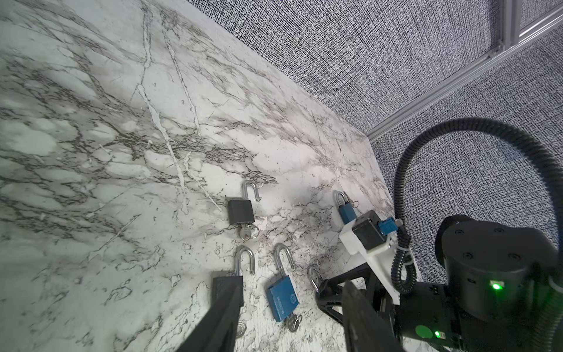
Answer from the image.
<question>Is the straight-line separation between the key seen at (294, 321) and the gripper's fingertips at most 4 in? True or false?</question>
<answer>false</answer>
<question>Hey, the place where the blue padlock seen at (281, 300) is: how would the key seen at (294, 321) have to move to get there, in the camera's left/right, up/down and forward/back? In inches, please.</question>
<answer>0.6 in left, then 1.3 in up, then 0.5 in back</answer>
